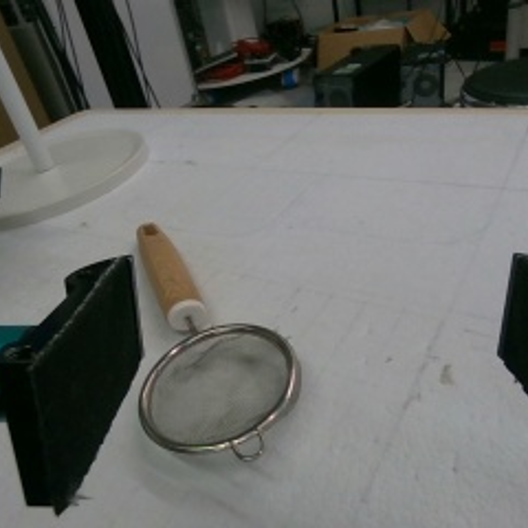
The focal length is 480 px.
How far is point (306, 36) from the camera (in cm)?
340.3
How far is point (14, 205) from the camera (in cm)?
42.3
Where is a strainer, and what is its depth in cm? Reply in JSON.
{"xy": [221, 390], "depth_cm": 21.5}
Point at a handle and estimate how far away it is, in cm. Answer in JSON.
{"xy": [168, 273], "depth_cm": 26.7}
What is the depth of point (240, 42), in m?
3.06
